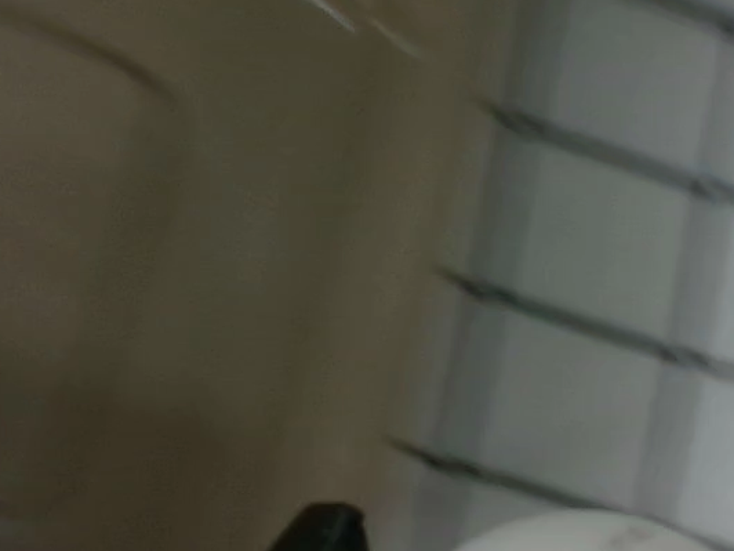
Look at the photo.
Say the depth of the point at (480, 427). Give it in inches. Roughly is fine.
11
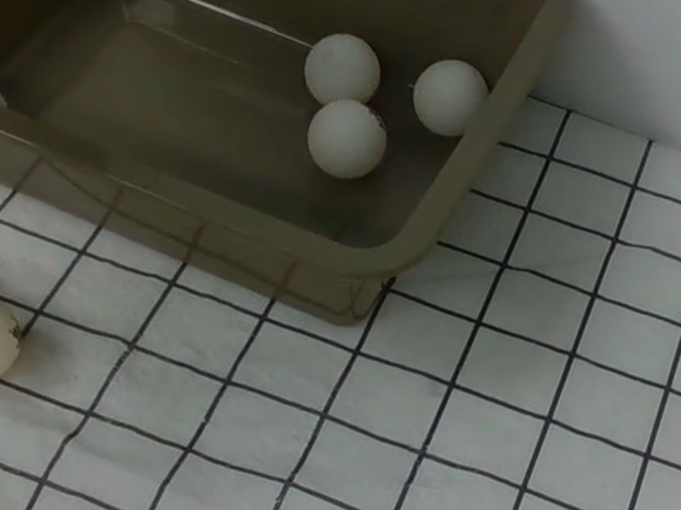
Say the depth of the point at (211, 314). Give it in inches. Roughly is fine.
25
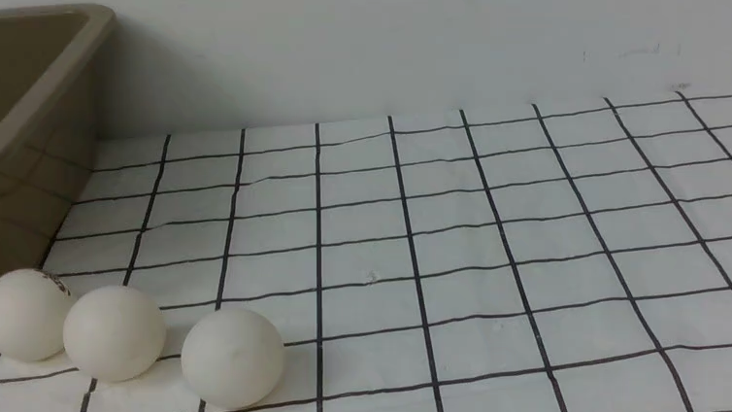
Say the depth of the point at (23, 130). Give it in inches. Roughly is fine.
16
